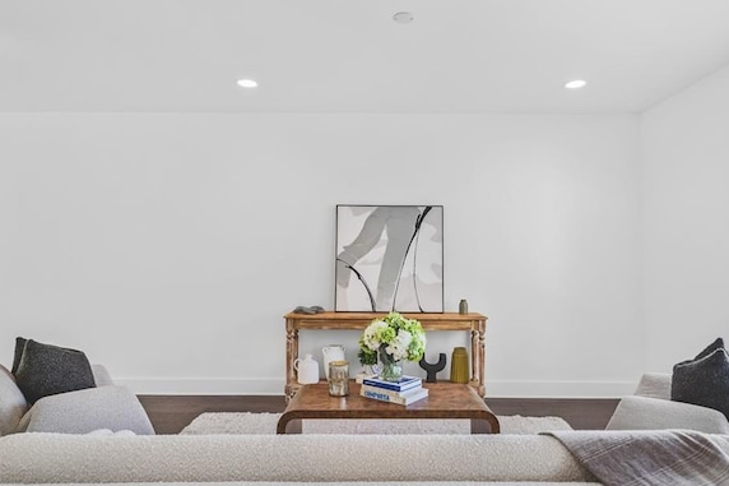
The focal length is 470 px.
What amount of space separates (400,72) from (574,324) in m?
2.74

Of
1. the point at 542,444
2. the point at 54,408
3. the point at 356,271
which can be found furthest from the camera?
the point at 356,271

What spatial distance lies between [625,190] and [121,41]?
166 inches

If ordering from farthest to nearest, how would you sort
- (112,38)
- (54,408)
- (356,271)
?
(356,271)
(112,38)
(54,408)

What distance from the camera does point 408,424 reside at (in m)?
3.53

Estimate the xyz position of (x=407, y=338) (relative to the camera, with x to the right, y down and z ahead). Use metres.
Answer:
(0.25, 0.55, 2.72)

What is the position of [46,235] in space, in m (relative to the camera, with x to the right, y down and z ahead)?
(-2.94, -0.07, 4.46)

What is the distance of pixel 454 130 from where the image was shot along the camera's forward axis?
4.40m

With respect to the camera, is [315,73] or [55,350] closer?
[55,350]

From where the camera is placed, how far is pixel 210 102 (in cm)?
416

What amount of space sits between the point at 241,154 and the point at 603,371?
3.90 metres

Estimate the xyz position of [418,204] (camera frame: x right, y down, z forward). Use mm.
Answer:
(508, -356, 4385)

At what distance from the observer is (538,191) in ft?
14.3

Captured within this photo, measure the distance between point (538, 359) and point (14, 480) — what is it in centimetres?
403

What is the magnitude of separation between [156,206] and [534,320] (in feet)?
12.0

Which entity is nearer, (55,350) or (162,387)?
(55,350)

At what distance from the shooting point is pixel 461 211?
14.3 ft

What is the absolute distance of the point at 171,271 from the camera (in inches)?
174

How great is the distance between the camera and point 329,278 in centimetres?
437

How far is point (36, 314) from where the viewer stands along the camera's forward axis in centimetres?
443

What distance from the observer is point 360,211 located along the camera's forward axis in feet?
14.4

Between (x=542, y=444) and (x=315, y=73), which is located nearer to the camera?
(x=542, y=444)

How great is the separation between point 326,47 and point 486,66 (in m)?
1.12
